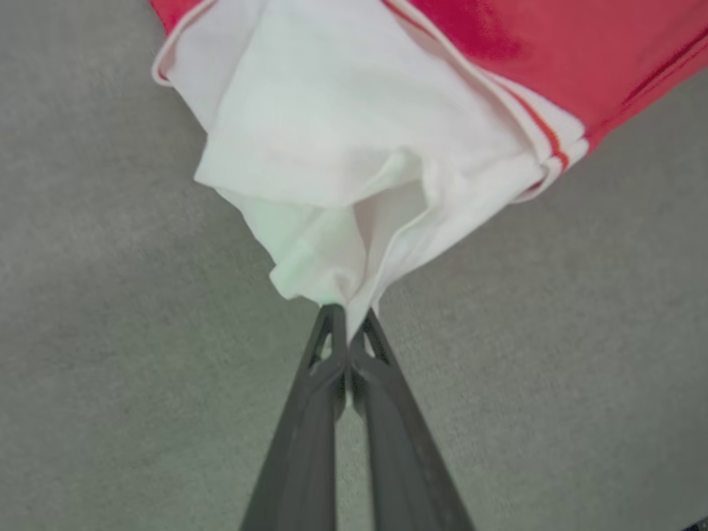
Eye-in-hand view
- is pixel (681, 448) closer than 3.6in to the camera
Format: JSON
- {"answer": false}
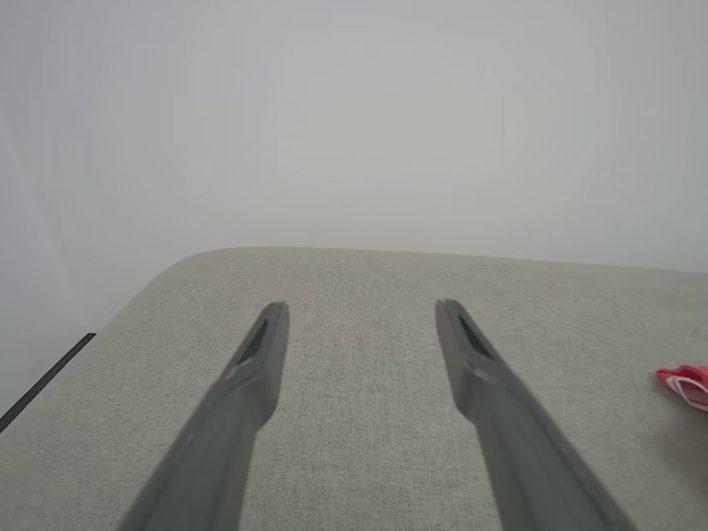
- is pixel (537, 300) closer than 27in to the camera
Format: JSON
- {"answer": true}
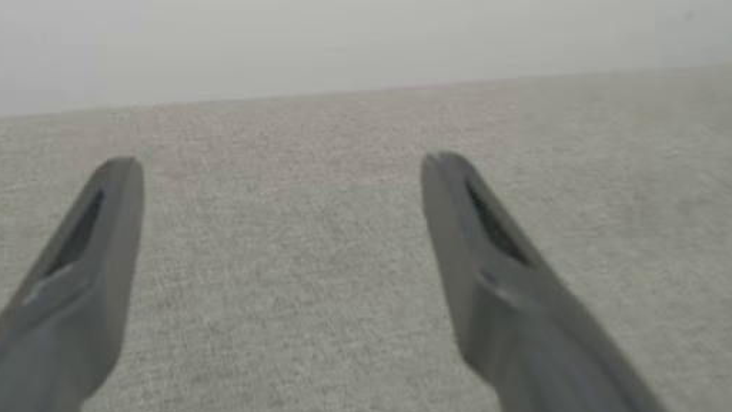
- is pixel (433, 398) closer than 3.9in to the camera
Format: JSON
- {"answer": false}
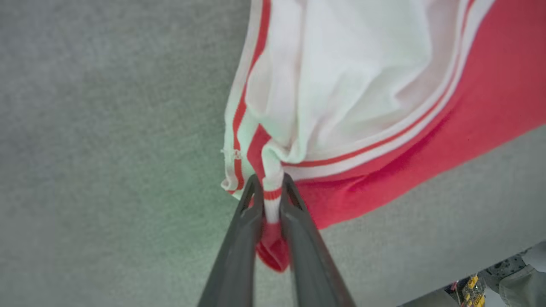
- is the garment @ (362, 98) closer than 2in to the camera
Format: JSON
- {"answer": false}
